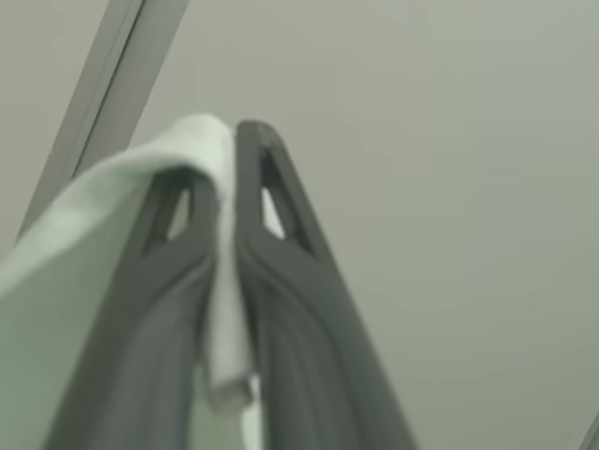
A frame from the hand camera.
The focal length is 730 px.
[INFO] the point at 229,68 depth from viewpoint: 55.1 centimetres.
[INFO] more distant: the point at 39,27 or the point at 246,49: The point at 246,49.
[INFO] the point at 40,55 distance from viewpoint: 48.9 centimetres.
